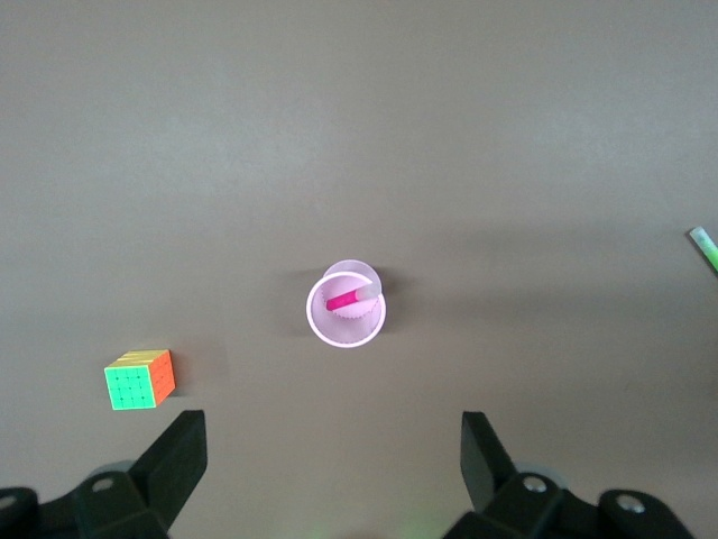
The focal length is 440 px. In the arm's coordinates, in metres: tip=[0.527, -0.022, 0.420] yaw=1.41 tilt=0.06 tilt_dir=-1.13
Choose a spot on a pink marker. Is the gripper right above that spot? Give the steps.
Pink marker: at (367, 292)
Going straight down, the gripper lands at: (370, 288)
Offset right in the image ≈ -0.005 m
Offset up in the image ≈ -0.009 m
Image right, in the arm's axes = (cos(yaw), sin(yaw)) = (cos(1.41), sin(1.41)) = (0.160, 0.987)
Image up, in the arm's axes = (-sin(yaw), cos(yaw)) = (-0.987, 0.160)
Move = offset right · image right + offset up · image up = -0.005 · (0.160, 0.987) + (-0.009) · (-0.987, 0.160) = (0.008, -0.006) m
Target = tip + move = (0.527, -0.022) + (0.008, -0.006) = (0.535, -0.028) m
Length of the move = √(0.008² + (-0.006)²) = 0.010 m
Lined up (within 0.02 m)? 0.010 < 0.02, so yes
